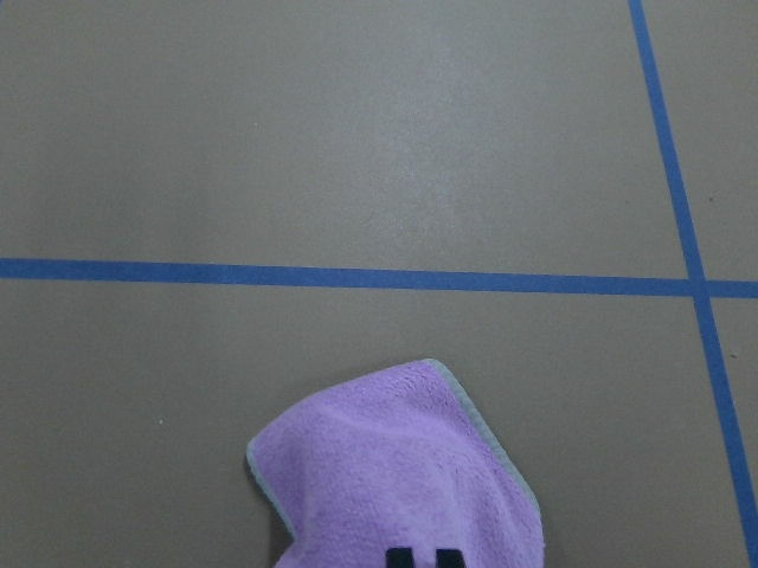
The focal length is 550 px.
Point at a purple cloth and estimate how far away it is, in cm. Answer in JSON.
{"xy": [383, 462], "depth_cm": 20.9}
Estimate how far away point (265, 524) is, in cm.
23.5
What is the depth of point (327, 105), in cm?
31.1
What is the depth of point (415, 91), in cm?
32.3
